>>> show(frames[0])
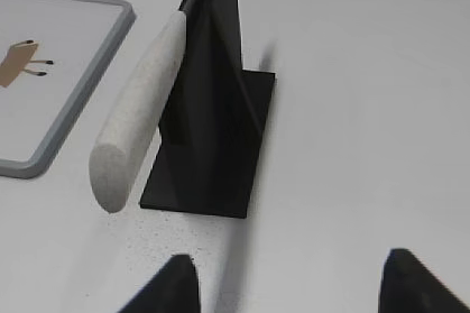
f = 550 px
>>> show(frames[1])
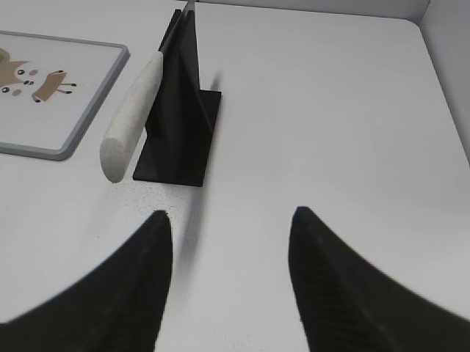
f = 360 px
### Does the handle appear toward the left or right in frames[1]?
left

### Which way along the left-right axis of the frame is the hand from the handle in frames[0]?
right

